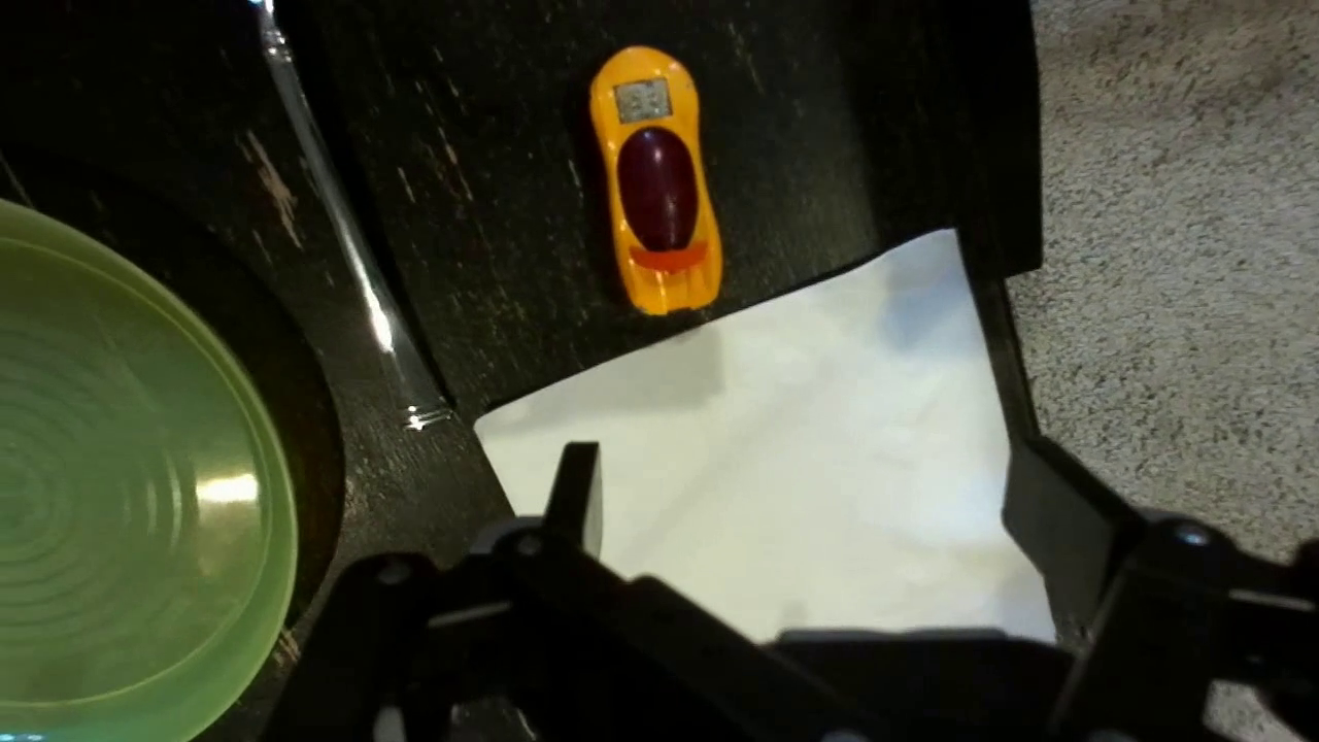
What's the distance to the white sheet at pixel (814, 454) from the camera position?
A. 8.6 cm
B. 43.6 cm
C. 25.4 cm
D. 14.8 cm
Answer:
C
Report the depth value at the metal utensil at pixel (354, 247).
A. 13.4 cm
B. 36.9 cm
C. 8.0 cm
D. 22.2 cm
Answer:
D
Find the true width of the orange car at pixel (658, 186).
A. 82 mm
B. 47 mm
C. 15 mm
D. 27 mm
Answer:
D
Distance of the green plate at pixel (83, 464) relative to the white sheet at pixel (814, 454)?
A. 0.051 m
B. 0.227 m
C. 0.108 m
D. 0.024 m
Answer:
B
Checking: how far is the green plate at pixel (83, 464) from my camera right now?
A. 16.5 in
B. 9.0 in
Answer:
B
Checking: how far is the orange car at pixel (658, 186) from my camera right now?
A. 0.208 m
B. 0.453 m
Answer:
A
